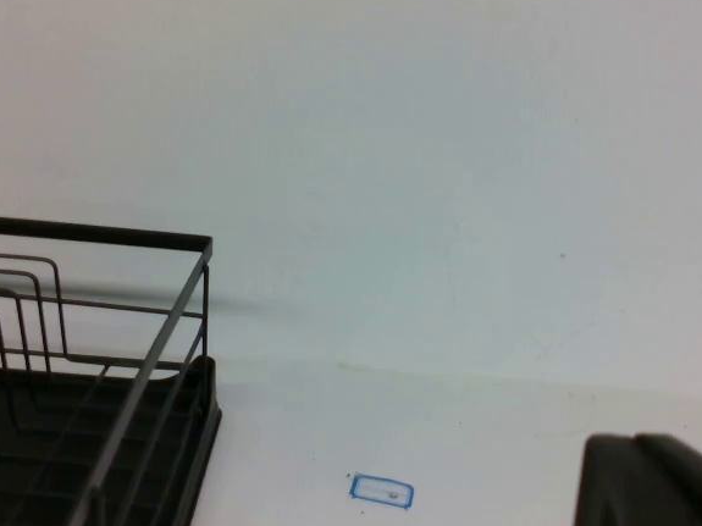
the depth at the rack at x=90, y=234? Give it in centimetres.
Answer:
50.1 cm
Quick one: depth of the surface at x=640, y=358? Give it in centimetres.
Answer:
62.2 cm
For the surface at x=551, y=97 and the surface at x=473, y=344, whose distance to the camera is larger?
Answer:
The surface at x=473, y=344
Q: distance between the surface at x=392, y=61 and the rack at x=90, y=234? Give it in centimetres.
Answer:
24.1 cm
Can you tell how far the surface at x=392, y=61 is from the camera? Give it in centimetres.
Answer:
53.2 cm
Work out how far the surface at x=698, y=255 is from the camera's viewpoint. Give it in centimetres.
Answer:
58.3 cm
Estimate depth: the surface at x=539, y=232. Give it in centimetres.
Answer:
57.6 cm
